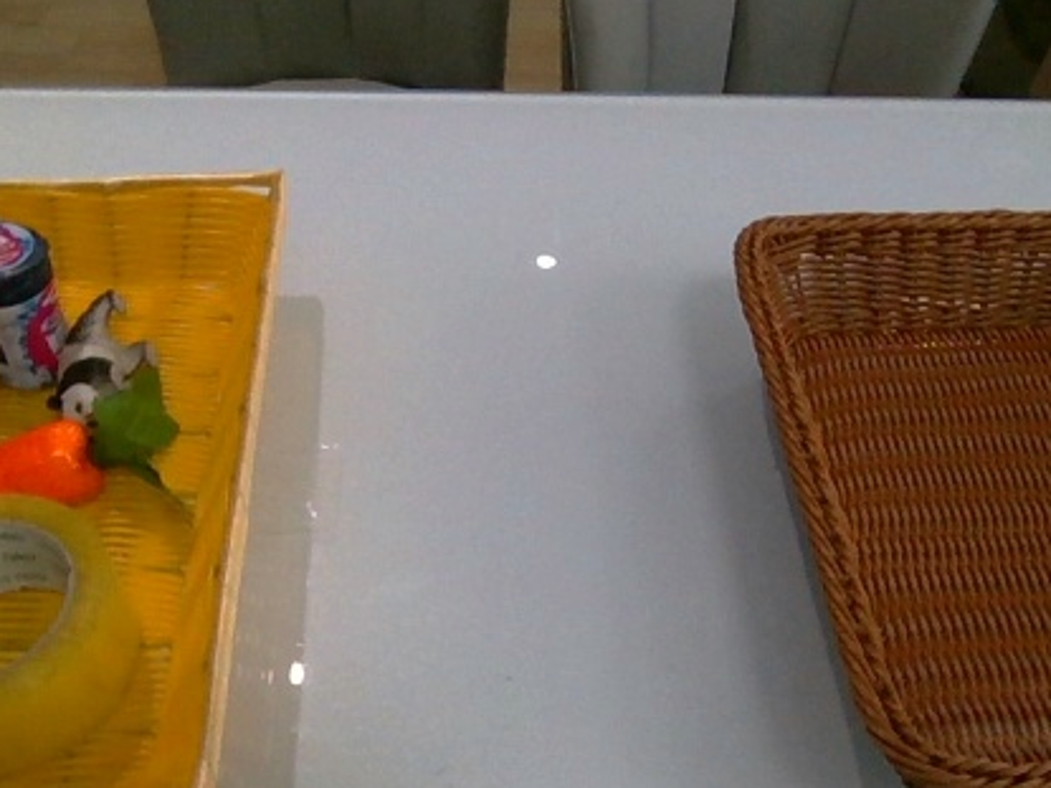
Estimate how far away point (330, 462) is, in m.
0.535
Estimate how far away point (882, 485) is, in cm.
50.5
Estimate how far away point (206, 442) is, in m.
0.513
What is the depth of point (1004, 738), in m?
0.421
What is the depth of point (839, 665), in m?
0.385
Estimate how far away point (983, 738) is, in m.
0.422
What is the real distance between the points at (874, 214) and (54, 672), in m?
0.487
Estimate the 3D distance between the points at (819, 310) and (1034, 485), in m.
0.154
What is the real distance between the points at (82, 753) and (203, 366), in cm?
23.9
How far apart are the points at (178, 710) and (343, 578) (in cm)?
11.3
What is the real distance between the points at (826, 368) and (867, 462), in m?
0.070
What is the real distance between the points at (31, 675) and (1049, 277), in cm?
59.1
